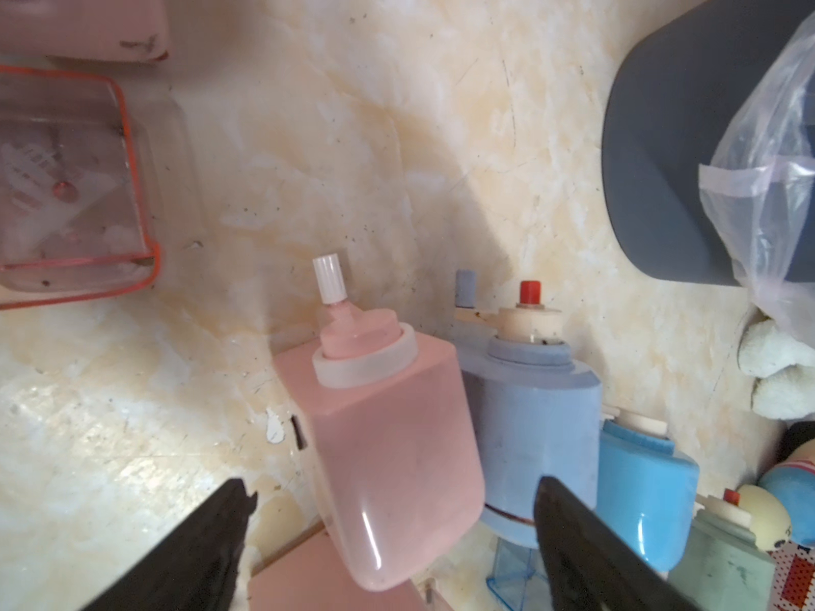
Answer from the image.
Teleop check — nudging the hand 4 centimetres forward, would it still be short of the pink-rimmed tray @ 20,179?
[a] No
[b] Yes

[b]

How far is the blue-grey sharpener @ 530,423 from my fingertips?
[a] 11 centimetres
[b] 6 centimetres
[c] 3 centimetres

[b]

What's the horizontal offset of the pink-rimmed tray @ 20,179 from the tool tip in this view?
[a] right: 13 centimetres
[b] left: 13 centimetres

[b]

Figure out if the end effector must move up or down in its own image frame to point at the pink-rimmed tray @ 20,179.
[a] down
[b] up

[b]

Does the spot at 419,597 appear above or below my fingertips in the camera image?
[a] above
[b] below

[b]

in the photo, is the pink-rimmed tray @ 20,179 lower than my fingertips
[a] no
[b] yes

[a]

